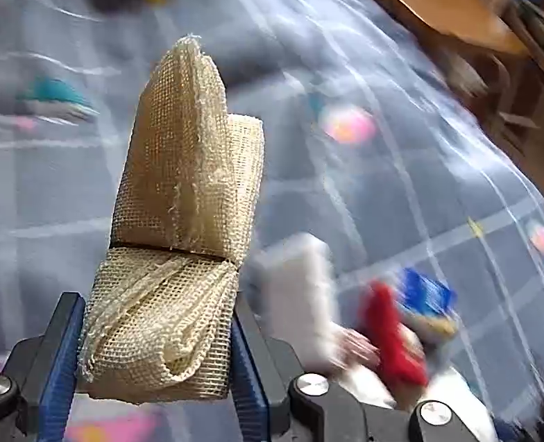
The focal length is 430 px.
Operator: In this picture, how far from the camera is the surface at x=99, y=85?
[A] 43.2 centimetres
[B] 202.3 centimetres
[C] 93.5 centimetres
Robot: [A]
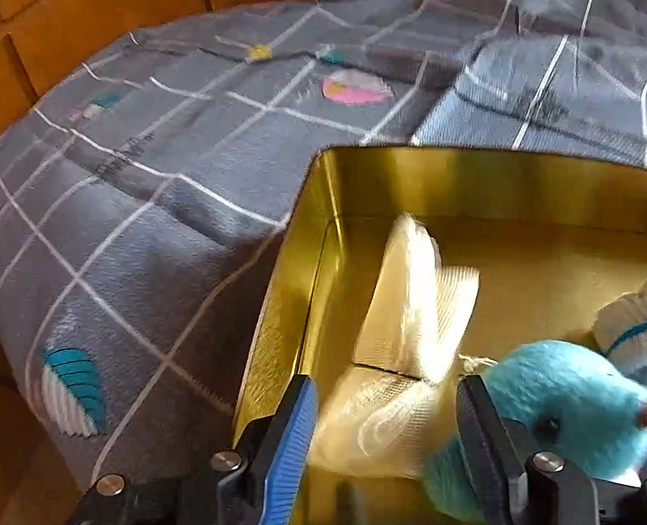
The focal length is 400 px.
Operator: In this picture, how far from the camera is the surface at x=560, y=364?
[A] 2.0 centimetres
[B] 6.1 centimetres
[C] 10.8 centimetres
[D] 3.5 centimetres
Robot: [C]
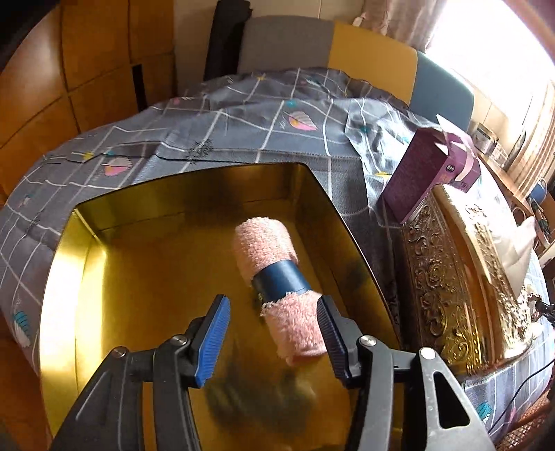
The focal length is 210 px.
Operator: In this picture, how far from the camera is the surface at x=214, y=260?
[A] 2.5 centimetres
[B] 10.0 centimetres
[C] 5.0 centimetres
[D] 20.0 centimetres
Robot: [D]
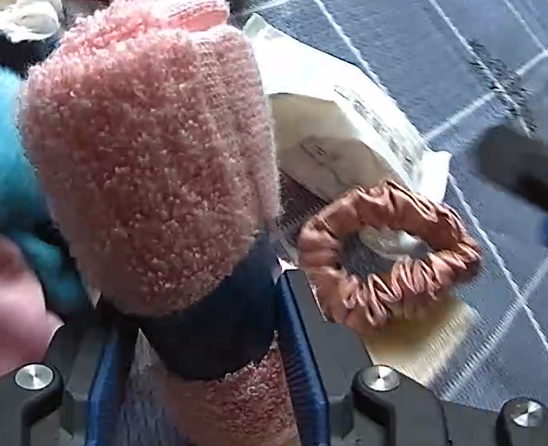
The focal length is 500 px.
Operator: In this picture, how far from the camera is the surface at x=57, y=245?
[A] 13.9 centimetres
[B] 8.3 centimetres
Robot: [A]
